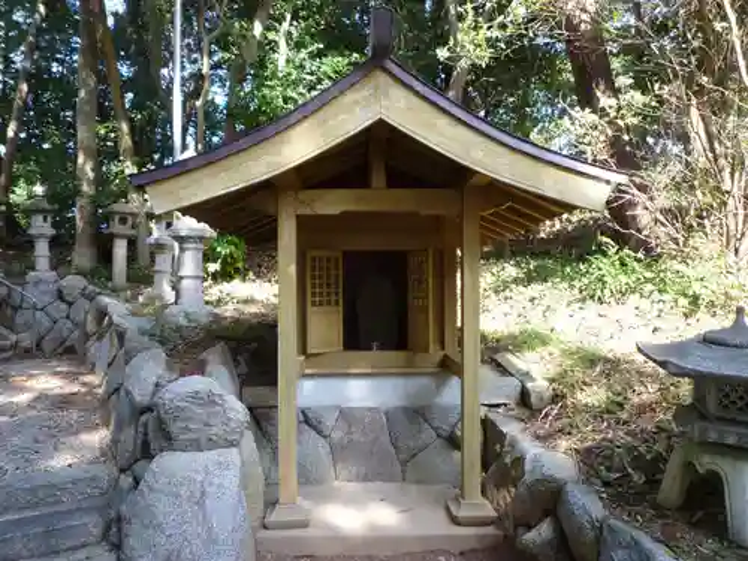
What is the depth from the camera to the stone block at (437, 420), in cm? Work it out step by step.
Edge pixels: (419, 410), (460, 410)
True size across the view ≈ 33.5 cm
Size in the image = 460 − 419 = 41 px
Focal length ≈ 560 px
Depth = focal length × true size / size in the image = 560 × 33.5 / 41 = 457.6 cm
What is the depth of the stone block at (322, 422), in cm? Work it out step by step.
Edge pixels: (301, 412), (339, 412)
True size across the view ≈ 30.6 cm
Size in the image = 339 − 301 = 38 px
Depth = focal length × true size / size in the image = 560 × 30.6 / 38 = 450.9 cm
